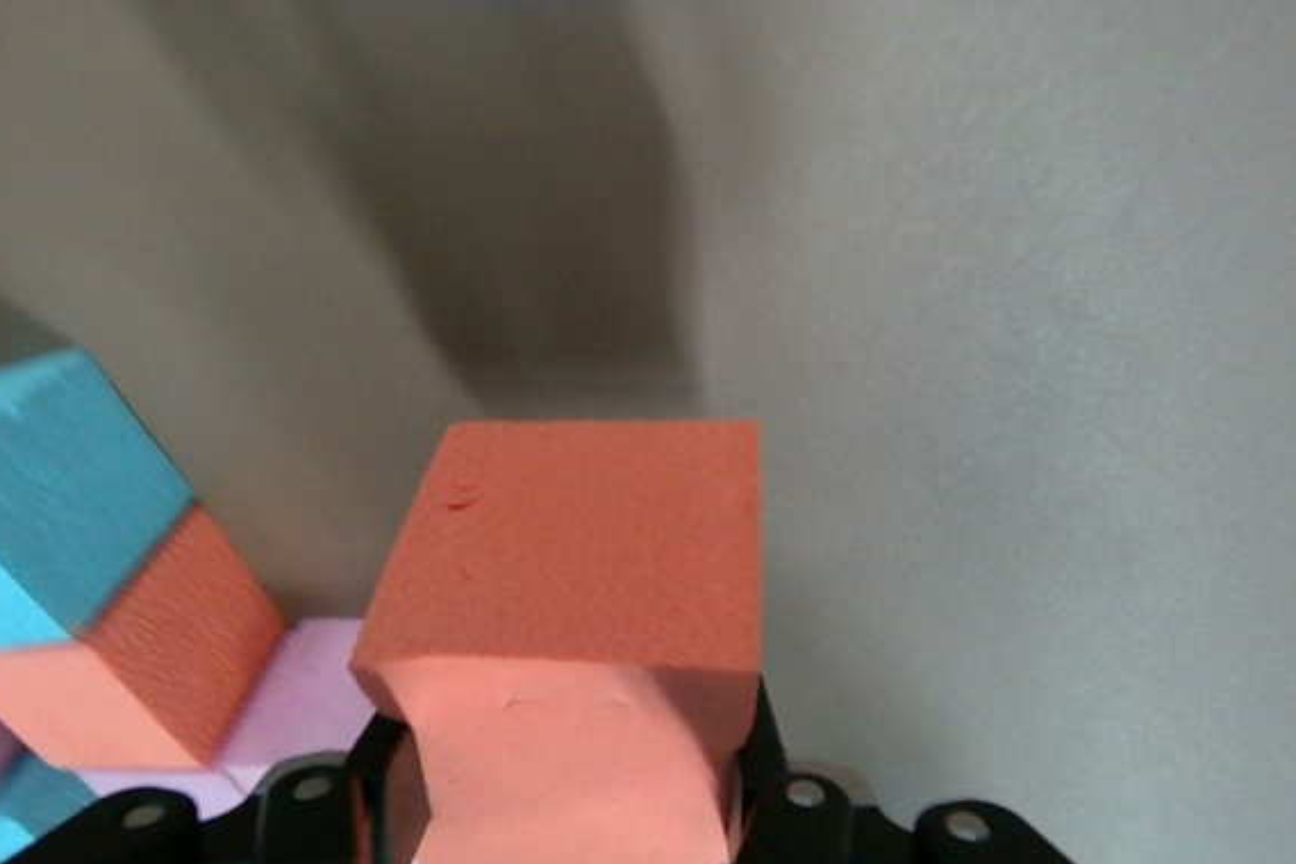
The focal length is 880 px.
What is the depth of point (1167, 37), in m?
0.169
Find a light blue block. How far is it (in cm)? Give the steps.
Position in the image: (42, 494)
Endpoints: (16, 363), (58, 642)
Size in pixels = sqrt((58 - 16)^2 + (642 - 363)^2) = 282 px
Actual size: about 8.4 cm
Distance = focal length * actual size / size in pixels = 880 * 8.4 / 282 = 26.2 cm
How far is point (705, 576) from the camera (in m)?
0.132
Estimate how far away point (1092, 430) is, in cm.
22.2
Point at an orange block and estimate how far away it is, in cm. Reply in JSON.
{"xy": [142, 694], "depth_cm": 26.0}
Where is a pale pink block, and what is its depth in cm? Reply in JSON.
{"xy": [308, 705], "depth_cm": 28.6}
